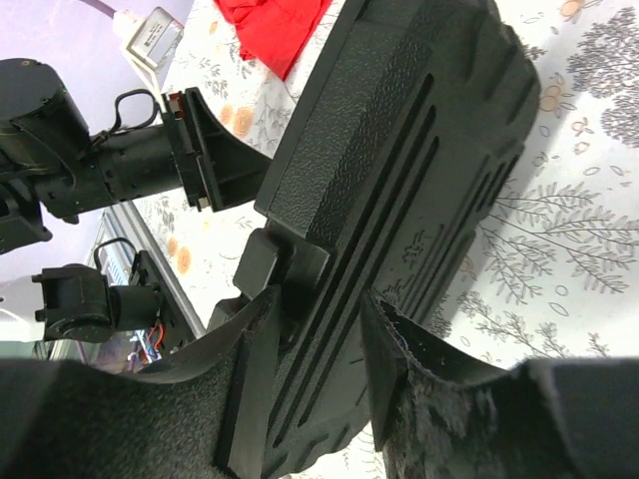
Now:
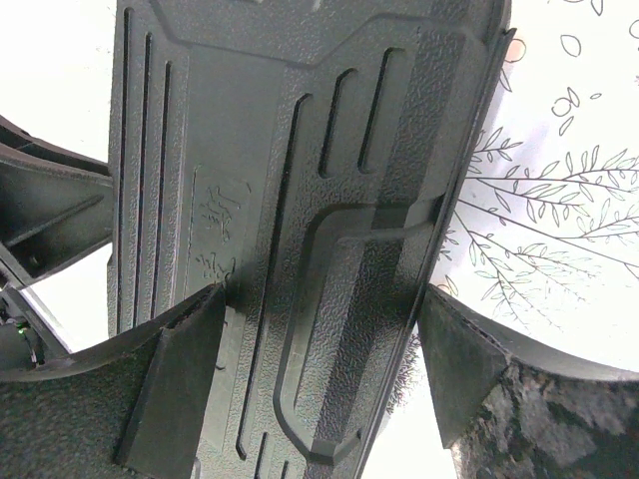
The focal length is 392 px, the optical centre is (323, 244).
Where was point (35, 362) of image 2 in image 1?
[155, 316]
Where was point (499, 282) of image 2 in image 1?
[497, 259]
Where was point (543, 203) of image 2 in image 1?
[525, 212]
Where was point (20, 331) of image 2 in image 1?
[154, 292]
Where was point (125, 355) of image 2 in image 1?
on the gripper
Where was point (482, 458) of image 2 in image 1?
on the gripper
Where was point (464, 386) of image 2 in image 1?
on the gripper
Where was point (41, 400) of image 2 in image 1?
on the gripper
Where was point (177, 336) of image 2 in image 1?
on the gripper
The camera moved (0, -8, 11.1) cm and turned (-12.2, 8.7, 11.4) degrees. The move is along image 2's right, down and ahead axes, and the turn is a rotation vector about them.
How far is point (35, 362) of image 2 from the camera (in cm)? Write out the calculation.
Match in image 1: (155, 316)
Lens distortion: small
Without the rotation = (155, 316) rotated by (12.2, -8.7, -11.4) degrees = (96, 274)
Shift in y = 274 - 362 = -88 px
Pixels from centre = 274 - 244 = 30 px
Depth = (focal length × move down - pixels from centre × move ahead) / shift = (392 × (-8) - 30 × 11.1) / (-88) = (-3136 - 333) / (-88) = -3469 / (-88) = 39.4 cm
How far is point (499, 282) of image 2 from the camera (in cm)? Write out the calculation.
Match in image 1: (497, 259)
Lens distortion: small
Without the rotation = (497, 259) rotated by (12.2, -8.7, -11.4) degrees = (424, 148)
Shift in y = 148 - 282 = -134 px
Pixels from centre = 148 - 244 = -96 px
Depth = (focal length × move down - pixels from centre × move ahead) / shift = (392 × (-8) - (-96) × 11.1) / (-134) = (-3136 - (-1065.6)) / (-134) = -2070.4 / (-134) = 15.5 cm
